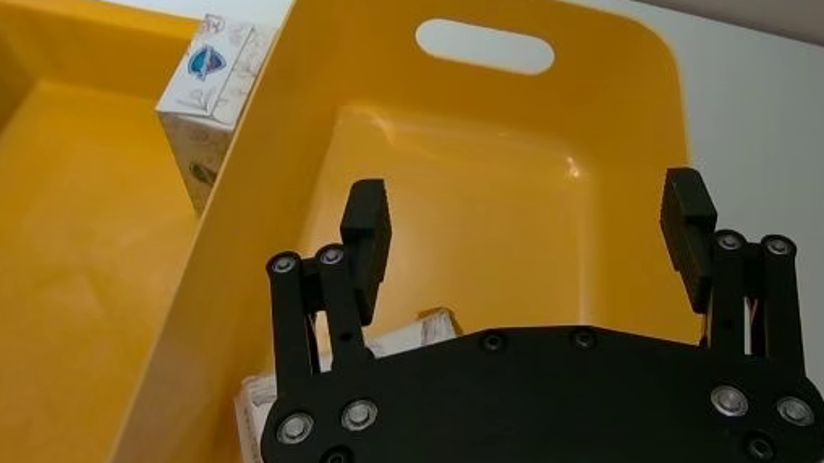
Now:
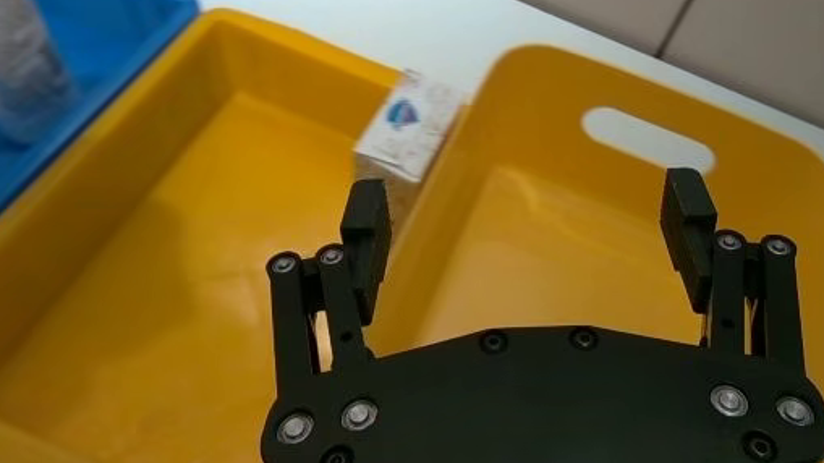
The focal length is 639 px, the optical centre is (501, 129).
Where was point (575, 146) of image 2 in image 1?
[416, 66]
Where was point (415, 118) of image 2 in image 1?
[221, 64]
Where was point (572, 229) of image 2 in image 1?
[434, 152]
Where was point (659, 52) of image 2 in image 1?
out of view
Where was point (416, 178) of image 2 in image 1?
[230, 126]
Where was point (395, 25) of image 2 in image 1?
out of view
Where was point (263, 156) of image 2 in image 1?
[81, 141]
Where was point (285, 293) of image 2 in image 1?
on the gripper
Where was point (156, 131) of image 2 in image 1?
out of view
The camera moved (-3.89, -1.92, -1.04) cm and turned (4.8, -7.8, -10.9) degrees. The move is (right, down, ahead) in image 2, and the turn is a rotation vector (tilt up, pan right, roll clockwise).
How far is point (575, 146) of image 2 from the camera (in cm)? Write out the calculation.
Match in image 1: (416, 66)
Lens distortion: small
With the camera's turn undone = (416, 66) rotated by (-4.8, 7.8, 10.9) degrees = (511, 113)
Shift in x = 511 - 575 = -64 px
Pixels from centre = 511 - 501 = 10 px
Depth = (focal length * move right - pixels from centre * move ahead) / shift = (639 * (-3.89) - 10 * (-1.04)) / (-64) = (-2485.71 - (-10.4)) / (-64) = -2475.31 / (-64) = 38.7 cm
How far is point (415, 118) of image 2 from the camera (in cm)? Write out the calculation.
Match in image 1: (221, 64)
Lens distortion: small
With the camera's turn undone = (221, 64) rotated by (-4.8, 7.8, 10.9) degrees = (332, 78)
Shift in x = 332 - 415 = -83 px
Pixels from centre = 332 - 501 = -169 px
Depth = (focal length * move right - pixels from centre * move ahead) / shift = (639 * (-3.89) - (-169) * (-1.04)) / (-83) = (-2485.71 - 175.76) / (-83) = -2661.47 / (-83) = 32.1 cm
